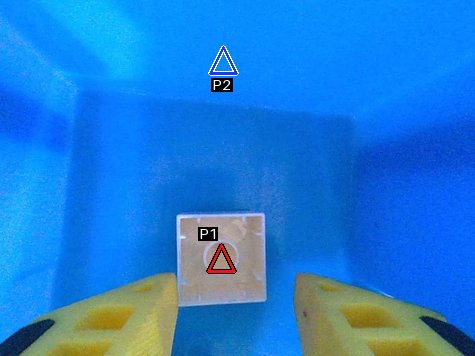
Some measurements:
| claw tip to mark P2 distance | 8 cm |
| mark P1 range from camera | 11 cm |
